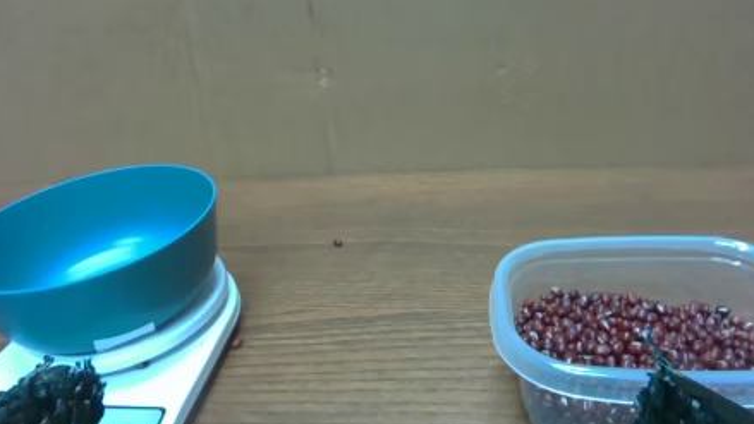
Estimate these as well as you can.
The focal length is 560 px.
Q: How far are the tips of the gripper jaws from the white scale at (150,393), in centimeters? Return JSON.
A: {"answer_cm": 28.0}
Q: how far r the fingers from the bowl at (127,224)
Give it in centimeters. Return JSON.
A: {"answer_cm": 40.1}
